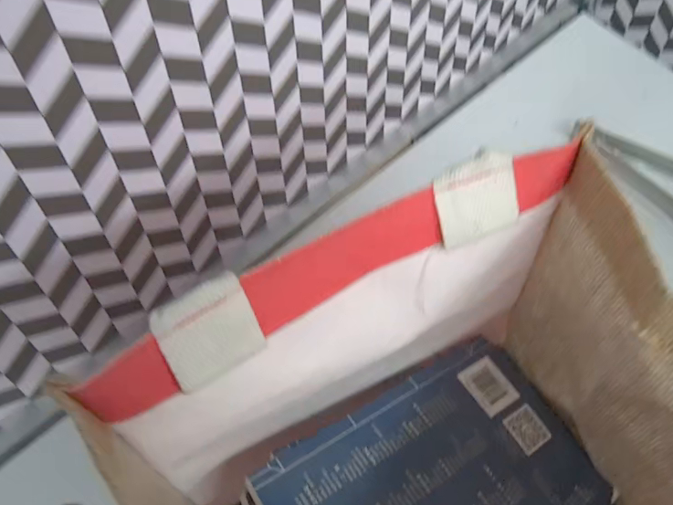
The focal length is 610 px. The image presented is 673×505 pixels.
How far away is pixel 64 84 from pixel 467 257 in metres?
0.226

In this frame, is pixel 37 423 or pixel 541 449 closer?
pixel 541 449

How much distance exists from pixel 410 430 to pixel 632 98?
0.467 metres

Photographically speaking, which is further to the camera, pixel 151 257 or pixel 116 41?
pixel 151 257

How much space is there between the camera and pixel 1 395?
0.438 m

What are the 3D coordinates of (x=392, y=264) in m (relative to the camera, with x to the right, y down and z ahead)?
(0.026, 0.005, 0.273)

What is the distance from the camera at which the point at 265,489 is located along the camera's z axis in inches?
13.07

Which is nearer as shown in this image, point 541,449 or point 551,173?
point 551,173

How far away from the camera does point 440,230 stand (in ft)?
0.895

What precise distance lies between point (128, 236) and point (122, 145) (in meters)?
0.076

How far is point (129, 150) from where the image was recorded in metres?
0.386

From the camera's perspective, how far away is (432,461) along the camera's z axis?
0.351 m

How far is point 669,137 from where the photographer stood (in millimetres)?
610

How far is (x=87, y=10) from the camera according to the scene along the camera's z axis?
307 millimetres

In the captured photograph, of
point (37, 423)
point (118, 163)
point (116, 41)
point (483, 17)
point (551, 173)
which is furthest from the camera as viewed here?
point (483, 17)

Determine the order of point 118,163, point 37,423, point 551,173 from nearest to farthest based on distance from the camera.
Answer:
point 551,173, point 118,163, point 37,423

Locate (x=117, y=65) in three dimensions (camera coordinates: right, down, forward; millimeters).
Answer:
(-122, -98, 341)

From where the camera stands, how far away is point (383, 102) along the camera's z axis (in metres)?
0.577

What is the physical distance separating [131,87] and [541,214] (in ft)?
0.783

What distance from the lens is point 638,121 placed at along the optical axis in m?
0.621

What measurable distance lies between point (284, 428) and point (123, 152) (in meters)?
0.188

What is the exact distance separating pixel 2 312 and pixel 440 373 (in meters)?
0.279

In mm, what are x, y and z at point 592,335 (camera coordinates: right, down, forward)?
(130, 39, 310)
